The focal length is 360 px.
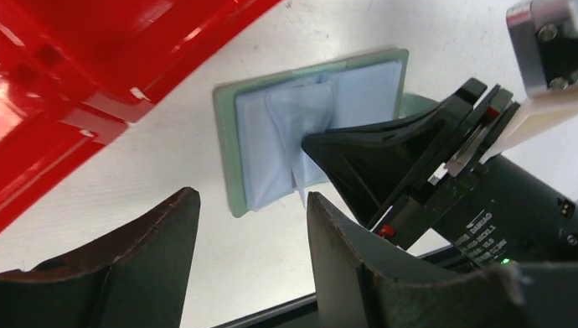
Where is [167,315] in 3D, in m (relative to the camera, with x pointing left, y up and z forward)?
(0.035, -0.044, 0.103)

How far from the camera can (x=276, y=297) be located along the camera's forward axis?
37.1 centimetres

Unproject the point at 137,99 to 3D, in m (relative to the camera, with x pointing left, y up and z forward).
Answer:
(0.068, 0.029, 0.158)

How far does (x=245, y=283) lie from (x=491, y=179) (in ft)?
0.750

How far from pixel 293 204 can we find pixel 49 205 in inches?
7.25

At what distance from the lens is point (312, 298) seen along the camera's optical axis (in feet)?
1.325

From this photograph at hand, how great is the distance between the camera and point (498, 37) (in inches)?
13.54

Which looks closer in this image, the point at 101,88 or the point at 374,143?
the point at 101,88

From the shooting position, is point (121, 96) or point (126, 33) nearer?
point (121, 96)

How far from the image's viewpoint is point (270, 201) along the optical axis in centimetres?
30.1

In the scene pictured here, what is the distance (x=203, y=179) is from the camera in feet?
0.847

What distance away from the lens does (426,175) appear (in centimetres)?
19.7

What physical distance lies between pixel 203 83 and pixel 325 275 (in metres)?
0.159

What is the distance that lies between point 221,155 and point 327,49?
10.6cm

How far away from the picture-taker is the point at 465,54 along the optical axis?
0.333 meters

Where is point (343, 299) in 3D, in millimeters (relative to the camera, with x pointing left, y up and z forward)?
(-12, -30, 82)

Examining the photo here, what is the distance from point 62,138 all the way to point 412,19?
0.837 feet

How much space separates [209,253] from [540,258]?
0.220 metres

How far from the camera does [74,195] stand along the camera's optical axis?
21.6 centimetres

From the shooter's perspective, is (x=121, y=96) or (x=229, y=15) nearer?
(x=121, y=96)

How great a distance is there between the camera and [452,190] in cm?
18.2

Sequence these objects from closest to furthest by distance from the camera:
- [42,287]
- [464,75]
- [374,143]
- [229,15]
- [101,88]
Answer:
[42,287]
[101,88]
[229,15]
[374,143]
[464,75]

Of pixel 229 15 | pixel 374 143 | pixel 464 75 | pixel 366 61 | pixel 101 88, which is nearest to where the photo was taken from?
pixel 101 88
